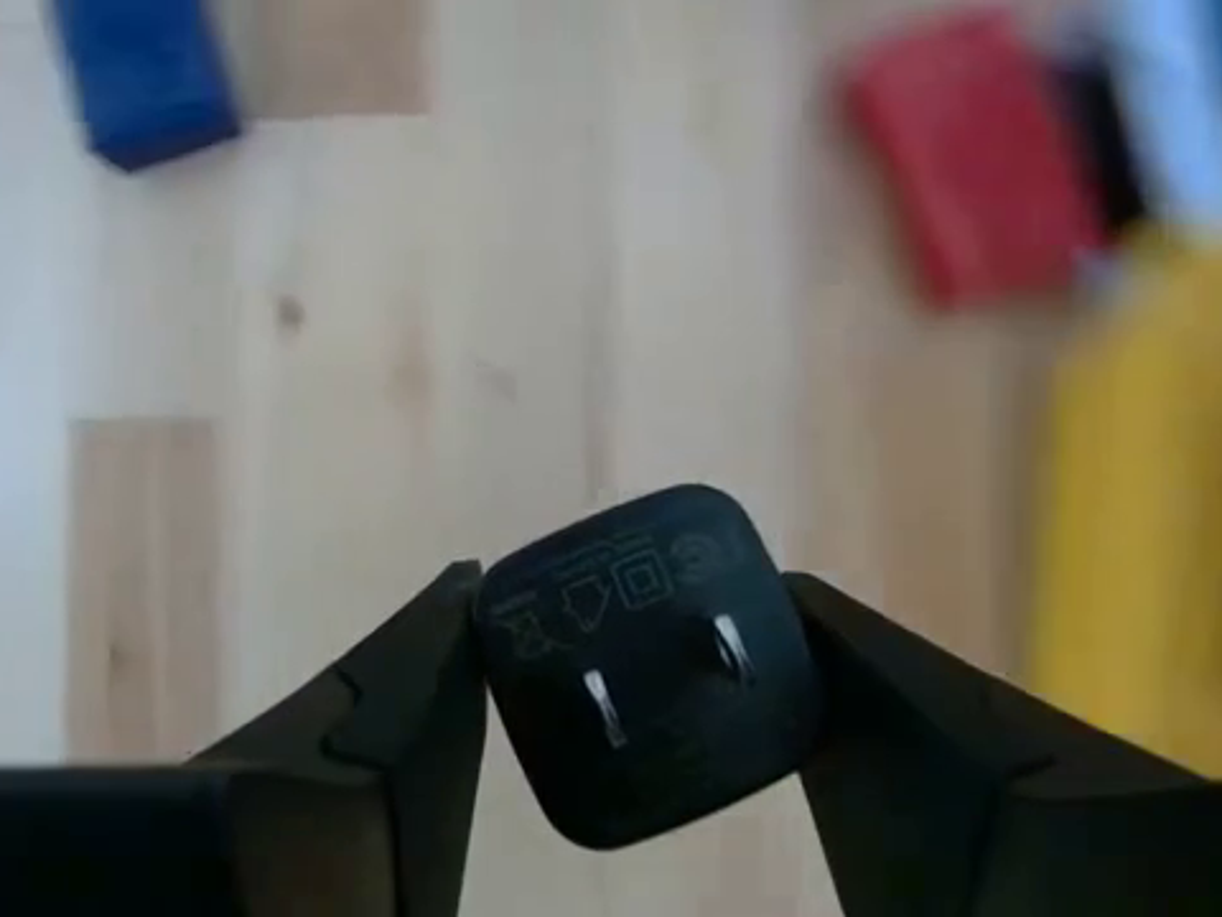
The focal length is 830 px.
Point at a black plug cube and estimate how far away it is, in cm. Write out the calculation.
Location: (655, 691)
Opposite edges: (586, 519), (710, 810)
Size in the image = √((710 − 586)² + (810 − 519)²) = 316 px
Physical size ≈ 3.3 cm
Depth = focal length × physical size / size in the image = 830 × 3.3 / 316 = 8.7 cm
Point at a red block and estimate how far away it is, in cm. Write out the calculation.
Location: (950, 92)
Opposite edges: (896, 194), (1065, 123)
Size in the image = √((1065 − 896)² + (194 − 123)²) = 183 px
Physical size ≈ 3.7 cm
Depth = focal length × physical size / size in the image = 830 × 3.7 / 183 = 16.8 cm
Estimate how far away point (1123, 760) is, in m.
0.060
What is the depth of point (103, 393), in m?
0.204
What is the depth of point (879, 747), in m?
0.077
